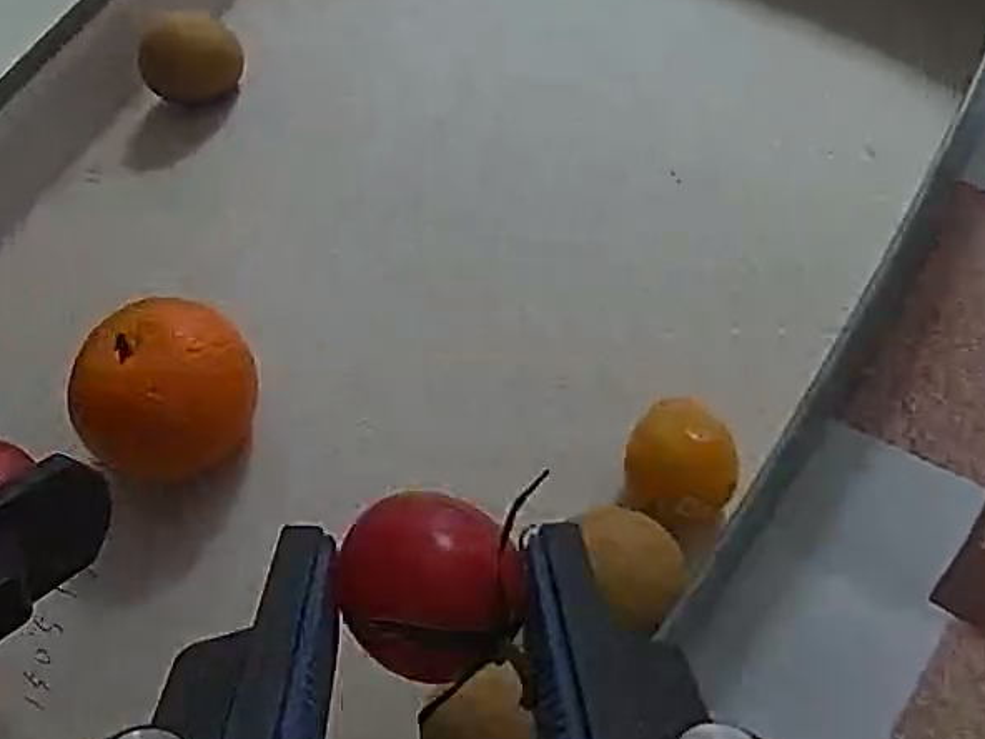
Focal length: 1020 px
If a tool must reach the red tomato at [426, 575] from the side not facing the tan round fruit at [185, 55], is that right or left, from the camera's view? Right
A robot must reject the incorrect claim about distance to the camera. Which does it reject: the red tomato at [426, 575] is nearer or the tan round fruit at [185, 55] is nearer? The tan round fruit is nearer
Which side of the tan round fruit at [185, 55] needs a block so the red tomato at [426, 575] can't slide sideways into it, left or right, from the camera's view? Right
